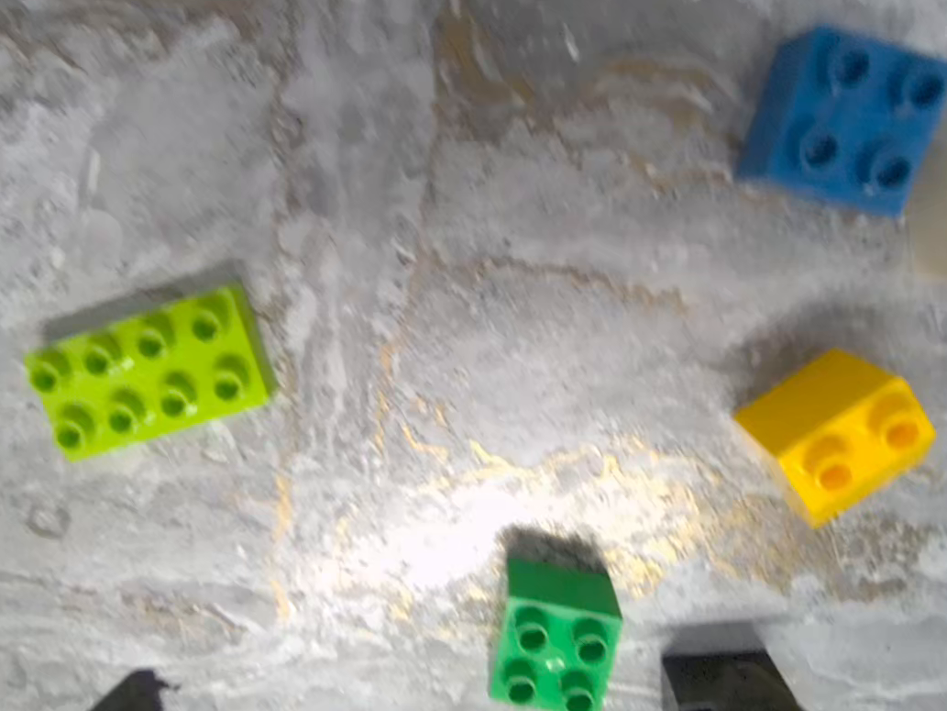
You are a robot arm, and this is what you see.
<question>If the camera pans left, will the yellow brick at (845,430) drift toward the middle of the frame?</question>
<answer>No.</answer>
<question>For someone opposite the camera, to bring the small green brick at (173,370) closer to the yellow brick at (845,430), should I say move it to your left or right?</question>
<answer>Left.</answer>
